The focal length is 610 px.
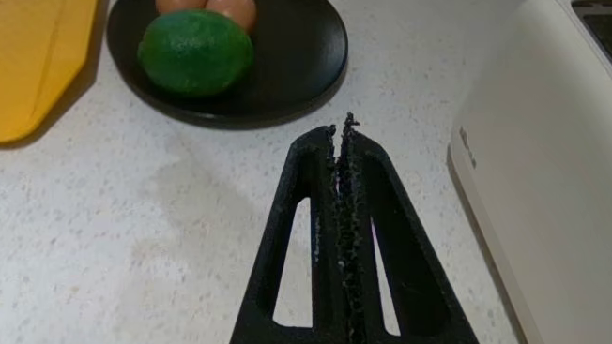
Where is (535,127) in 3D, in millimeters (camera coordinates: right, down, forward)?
(132, -25, 355)

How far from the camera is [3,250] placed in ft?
1.23

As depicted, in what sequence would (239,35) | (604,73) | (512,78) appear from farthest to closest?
1. (239,35)
2. (512,78)
3. (604,73)

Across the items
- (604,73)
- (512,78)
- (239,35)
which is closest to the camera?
(604,73)

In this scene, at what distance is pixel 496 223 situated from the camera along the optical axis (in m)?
0.40

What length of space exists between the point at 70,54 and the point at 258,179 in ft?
0.56

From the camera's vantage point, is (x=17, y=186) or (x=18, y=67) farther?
(x=18, y=67)

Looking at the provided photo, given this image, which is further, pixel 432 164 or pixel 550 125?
pixel 432 164

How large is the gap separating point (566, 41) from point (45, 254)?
33.4cm

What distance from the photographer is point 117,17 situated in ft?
1.65

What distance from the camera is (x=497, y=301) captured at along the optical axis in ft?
1.33

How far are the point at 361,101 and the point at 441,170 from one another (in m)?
0.09

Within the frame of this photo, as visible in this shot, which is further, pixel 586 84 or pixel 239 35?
pixel 239 35

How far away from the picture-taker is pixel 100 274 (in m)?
0.38

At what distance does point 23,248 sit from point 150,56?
0.16 m

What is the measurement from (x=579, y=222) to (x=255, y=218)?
0.20 m

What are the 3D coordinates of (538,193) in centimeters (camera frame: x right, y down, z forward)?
(13.4, 1.3, 35.6)

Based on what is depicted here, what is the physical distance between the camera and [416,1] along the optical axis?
602 millimetres

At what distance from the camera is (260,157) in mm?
452

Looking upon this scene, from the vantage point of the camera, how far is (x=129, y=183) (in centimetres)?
42.1

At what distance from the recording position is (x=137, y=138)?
447 mm

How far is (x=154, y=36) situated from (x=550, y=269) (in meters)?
0.30

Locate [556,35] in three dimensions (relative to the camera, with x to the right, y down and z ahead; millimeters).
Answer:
(137, -75, 339)
